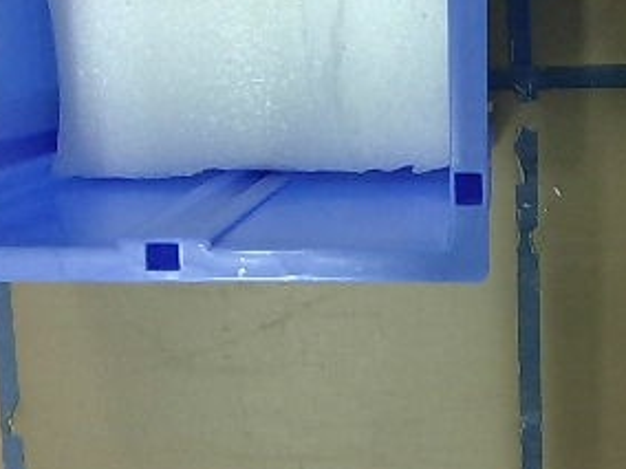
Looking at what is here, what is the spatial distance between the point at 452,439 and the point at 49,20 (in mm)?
252

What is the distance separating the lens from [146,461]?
500 millimetres

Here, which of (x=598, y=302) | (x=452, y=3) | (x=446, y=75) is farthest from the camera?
(x=598, y=302)

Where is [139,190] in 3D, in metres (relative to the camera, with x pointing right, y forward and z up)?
(-0.067, 0.417, 0.018)

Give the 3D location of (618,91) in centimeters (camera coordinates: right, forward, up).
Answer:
(13.1, 42.7, 6.2)

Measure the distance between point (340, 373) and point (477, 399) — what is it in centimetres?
6.3

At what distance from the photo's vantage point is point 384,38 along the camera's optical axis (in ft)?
1.329

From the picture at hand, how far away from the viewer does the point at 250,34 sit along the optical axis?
0.414 metres

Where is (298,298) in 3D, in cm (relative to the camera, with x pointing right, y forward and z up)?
(-0.6, 47.1, -2.9)

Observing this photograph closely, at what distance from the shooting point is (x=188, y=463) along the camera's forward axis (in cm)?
49.6

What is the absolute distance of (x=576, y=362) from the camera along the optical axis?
455mm

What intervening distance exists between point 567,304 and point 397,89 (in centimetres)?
12.7

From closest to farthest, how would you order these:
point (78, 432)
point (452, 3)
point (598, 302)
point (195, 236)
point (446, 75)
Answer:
point (452, 3) < point (195, 236) < point (446, 75) < point (598, 302) < point (78, 432)

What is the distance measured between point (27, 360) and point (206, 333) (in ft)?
0.276

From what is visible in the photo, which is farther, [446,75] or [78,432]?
[78,432]

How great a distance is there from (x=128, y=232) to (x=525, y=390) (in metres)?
0.206

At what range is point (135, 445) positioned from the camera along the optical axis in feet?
1.637

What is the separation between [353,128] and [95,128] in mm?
105

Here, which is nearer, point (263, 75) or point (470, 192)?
point (470, 192)

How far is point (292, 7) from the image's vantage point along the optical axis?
40.9 centimetres

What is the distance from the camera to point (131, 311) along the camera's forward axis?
0.486 meters

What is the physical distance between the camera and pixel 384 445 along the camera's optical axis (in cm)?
47.8
